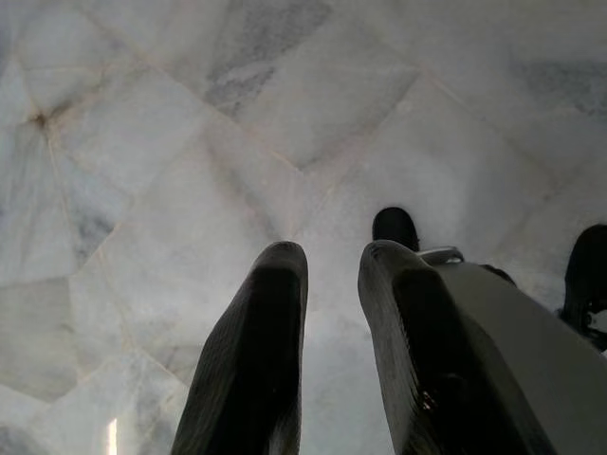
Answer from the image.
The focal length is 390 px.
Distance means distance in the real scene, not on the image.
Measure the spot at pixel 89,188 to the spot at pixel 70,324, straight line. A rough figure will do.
It's about 29 centimeters.
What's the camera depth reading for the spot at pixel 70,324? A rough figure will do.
Close to 80 centimeters.
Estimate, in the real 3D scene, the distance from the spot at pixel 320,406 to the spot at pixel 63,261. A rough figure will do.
Around 59 centimeters.
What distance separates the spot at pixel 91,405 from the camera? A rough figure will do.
Approximately 81 centimeters.
